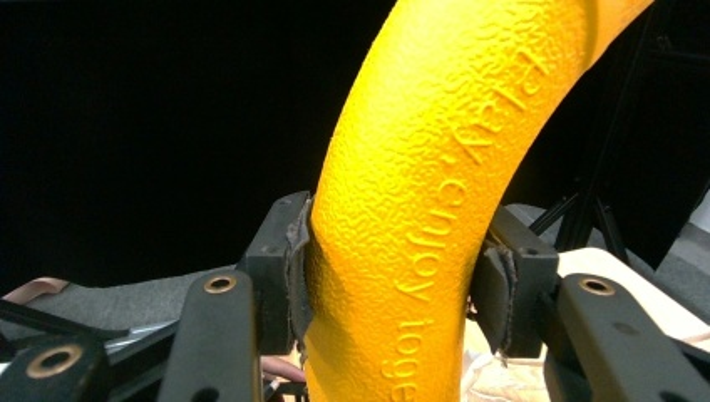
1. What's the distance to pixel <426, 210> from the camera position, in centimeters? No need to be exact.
7 cm
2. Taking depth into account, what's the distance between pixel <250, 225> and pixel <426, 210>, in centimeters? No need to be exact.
119 cm
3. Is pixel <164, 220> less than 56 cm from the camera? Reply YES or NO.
NO
